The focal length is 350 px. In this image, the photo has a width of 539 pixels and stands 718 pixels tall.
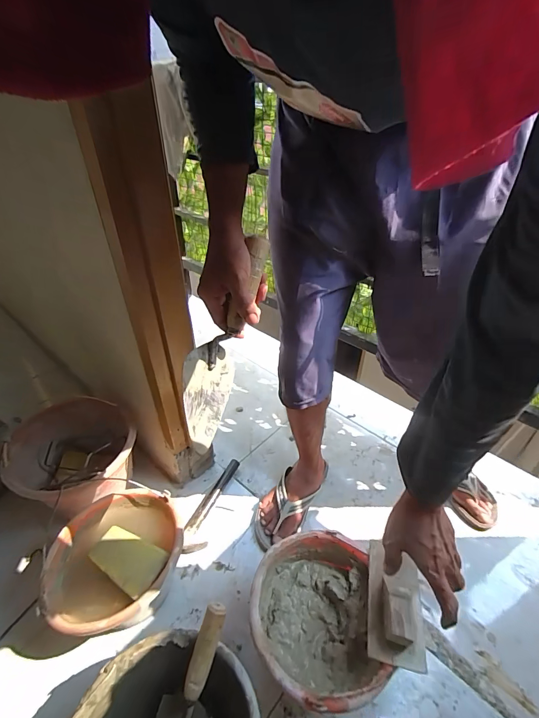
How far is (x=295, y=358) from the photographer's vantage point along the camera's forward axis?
24.23 inches

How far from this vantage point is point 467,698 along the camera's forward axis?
59.9 cm

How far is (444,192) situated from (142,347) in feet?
1.80

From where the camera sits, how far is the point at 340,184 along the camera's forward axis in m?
0.48

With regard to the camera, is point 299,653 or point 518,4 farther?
point 299,653

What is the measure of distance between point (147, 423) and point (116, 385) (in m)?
0.13

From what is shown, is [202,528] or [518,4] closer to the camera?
[518,4]

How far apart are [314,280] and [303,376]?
18.2 centimetres

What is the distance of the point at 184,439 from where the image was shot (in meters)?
0.83

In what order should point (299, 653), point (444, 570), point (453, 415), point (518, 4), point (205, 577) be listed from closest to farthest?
point (518, 4)
point (453, 415)
point (444, 570)
point (299, 653)
point (205, 577)

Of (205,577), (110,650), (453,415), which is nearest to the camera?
(453,415)

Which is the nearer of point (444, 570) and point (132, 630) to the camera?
point (444, 570)

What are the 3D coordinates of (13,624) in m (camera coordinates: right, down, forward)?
(-0.506, 0.525, 0.682)

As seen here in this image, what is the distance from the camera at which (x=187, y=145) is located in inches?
44.40

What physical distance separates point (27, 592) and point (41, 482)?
0.23m

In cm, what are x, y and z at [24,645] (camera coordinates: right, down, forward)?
(-46.9, 54.8, 66.1)

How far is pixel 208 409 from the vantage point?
1.666 ft

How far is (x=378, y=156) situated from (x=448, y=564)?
53.2 centimetres

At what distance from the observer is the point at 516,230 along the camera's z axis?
0.827 ft

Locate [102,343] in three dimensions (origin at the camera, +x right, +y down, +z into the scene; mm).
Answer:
(-459, -43, 948)

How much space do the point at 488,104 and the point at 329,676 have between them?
738 millimetres

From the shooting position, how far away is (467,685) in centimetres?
61.3

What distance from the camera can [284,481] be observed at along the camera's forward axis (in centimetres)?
86.5
